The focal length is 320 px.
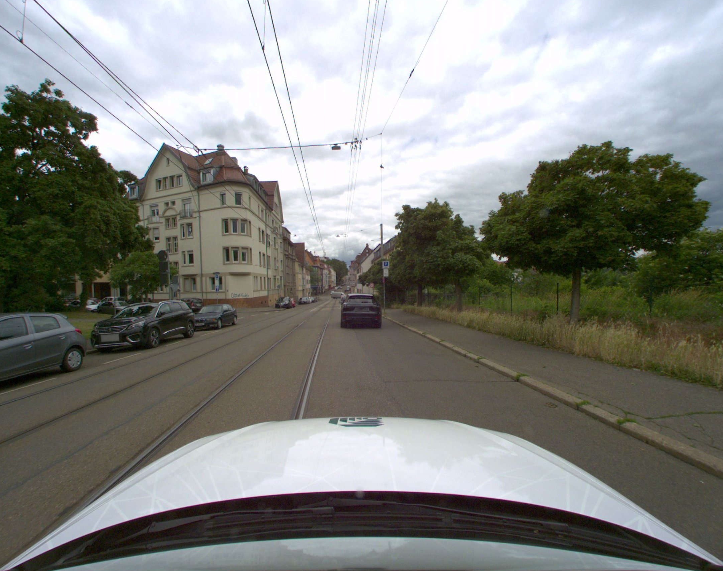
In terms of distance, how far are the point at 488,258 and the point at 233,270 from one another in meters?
30.0

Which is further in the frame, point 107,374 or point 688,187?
point 688,187

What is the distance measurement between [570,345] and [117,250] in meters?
16.7

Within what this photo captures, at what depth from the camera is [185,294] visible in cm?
3977

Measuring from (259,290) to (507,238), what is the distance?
1508 inches

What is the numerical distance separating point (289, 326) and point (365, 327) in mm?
4082

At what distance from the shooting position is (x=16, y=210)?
12303 mm

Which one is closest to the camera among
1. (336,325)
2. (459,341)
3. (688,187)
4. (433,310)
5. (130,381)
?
(130,381)

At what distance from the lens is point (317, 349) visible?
30.9 feet

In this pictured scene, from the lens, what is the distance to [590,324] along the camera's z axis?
760 cm

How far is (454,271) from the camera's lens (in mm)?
15404

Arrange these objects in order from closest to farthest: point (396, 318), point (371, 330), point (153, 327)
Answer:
1. point (153, 327)
2. point (371, 330)
3. point (396, 318)

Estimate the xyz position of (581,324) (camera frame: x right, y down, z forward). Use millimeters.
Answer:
(5805, 1021, 8786)

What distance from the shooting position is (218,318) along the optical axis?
17519 millimetres

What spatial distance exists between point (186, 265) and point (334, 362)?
38.4 metres

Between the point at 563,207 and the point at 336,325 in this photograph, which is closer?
the point at 563,207

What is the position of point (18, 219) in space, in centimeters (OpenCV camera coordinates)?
(-1277, -241, 1172)

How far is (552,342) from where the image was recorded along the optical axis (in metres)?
8.64

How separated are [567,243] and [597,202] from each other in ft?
4.73

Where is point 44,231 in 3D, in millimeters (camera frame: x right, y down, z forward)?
(-10641, -1784, 10571)

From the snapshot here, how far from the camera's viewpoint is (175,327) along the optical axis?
12.6 meters

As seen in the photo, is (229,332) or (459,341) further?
(229,332)

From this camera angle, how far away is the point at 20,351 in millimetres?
6223
